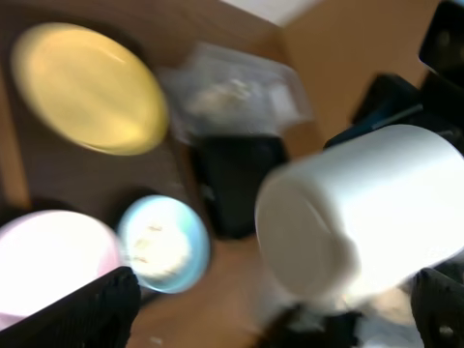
Measured left/right from the fingertips, the yellow plate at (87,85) sits 24.9 cm to the left.
In the gripper's forward direction, the gap from the tips to the yellow plate measures 36.1 cm.
